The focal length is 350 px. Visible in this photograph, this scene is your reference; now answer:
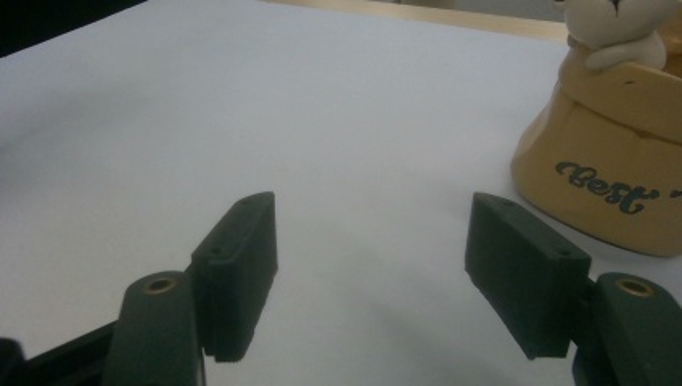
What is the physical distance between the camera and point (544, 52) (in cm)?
28.4

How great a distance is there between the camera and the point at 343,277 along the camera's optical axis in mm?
158

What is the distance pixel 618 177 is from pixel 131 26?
517mm

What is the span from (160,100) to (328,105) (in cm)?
14.8

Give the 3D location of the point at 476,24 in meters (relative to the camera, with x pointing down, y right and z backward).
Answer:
(-0.179, 0.145, -0.370)

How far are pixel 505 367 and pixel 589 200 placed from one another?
2.93 inches

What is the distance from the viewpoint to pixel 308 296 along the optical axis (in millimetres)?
153

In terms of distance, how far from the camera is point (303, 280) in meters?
0.159

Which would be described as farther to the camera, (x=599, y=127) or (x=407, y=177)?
(x=407, y=177)

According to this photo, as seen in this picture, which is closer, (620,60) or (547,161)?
(620,60)

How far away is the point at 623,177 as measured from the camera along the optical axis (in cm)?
12.7

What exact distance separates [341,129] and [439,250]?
11.1 centimetres

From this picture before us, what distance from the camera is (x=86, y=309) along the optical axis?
0.159 meters

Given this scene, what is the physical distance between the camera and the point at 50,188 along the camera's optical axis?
224mm

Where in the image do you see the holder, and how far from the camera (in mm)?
(612, 161), 127 mm

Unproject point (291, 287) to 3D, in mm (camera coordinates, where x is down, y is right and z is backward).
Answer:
(42, -22, -157)

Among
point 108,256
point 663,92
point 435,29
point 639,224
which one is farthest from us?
point 435,29

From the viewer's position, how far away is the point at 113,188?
218 mm
